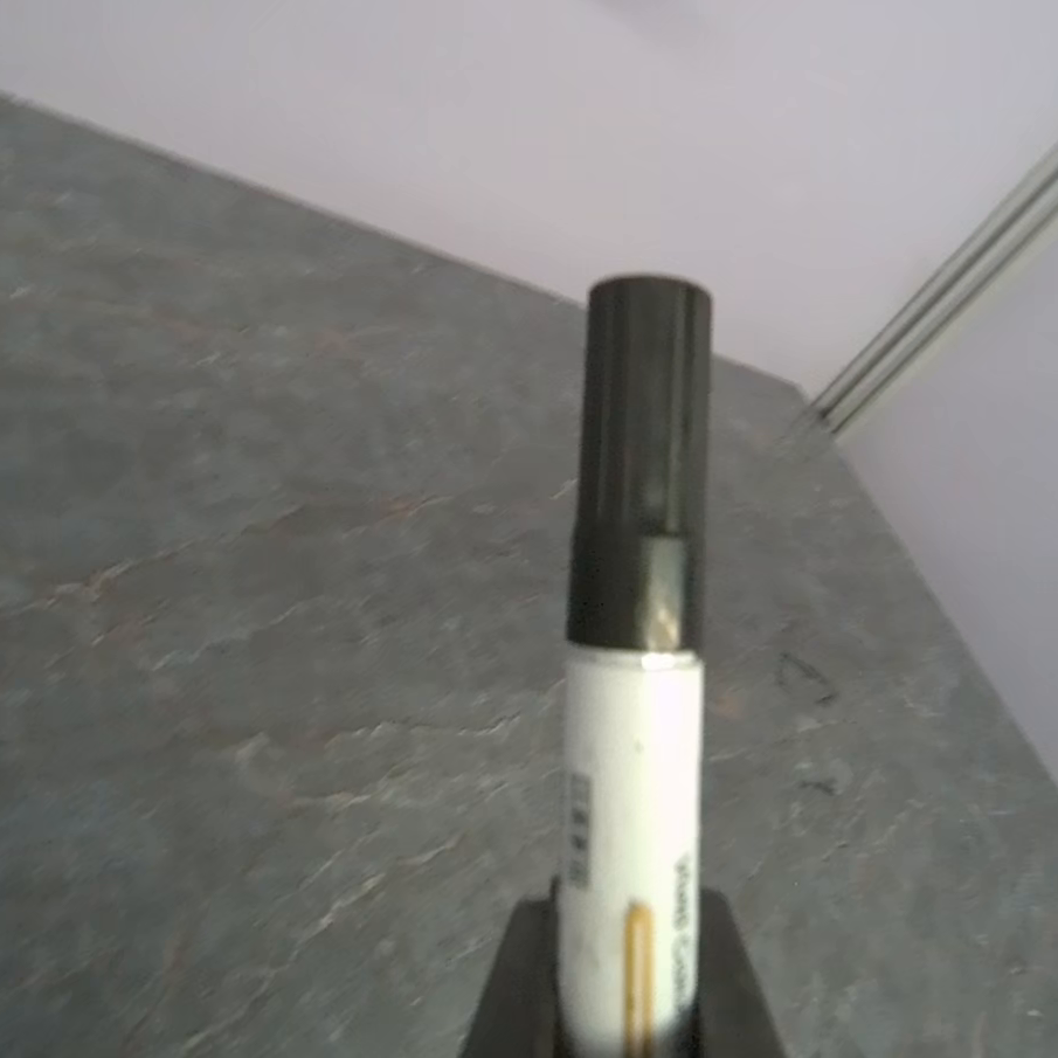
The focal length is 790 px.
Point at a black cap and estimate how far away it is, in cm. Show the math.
Pixel: (643, 438)
Edges: (633, 649), (655, 276)
Apparent span = sqrt((655 - 633)**2 + (649 - 276)**2) = 374 px
Actual span ~ 3.4 cm
Distance = focal length * actual span / apparent span = 790 * 3.4 / 374 = 7.2 cm
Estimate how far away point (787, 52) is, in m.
0.499
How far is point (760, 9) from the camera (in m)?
0.472
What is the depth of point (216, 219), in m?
0.389
